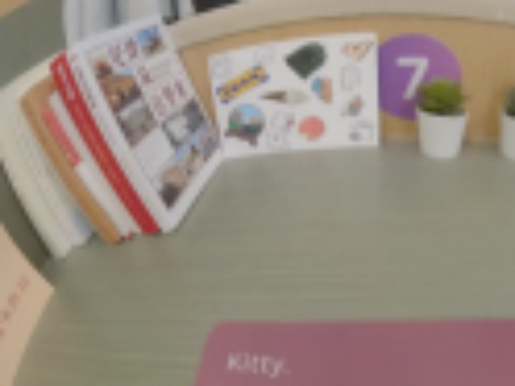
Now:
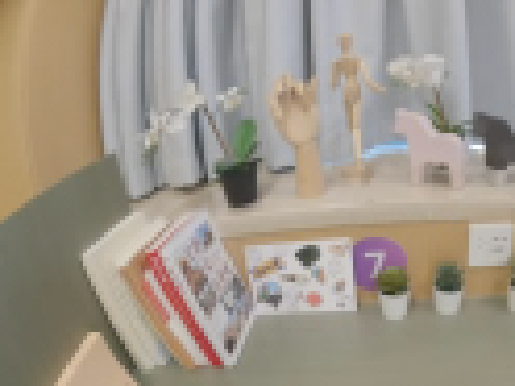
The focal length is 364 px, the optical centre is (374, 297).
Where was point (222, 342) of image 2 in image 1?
[156, 190]
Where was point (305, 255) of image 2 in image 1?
[302, 60]
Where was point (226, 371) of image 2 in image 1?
[164, 239]
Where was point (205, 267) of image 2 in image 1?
[141, 78]
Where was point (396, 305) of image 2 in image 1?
[445, 133]
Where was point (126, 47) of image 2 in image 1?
out of view
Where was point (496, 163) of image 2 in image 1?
out of view
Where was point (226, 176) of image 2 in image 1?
out of view
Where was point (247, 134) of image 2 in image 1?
out of view
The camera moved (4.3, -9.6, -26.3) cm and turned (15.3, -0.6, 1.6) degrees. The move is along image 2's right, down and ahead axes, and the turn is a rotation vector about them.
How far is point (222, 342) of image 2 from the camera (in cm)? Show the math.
In image 1: (156, 190)
Lens distortion: too large to triangulate
Estimated depth ≈ 59.7 cm
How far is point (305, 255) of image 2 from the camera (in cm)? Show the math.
In image 1: (302, 60)
Lens distortion: too large to triangulate
Estimated depth ≈ 68.9 cm
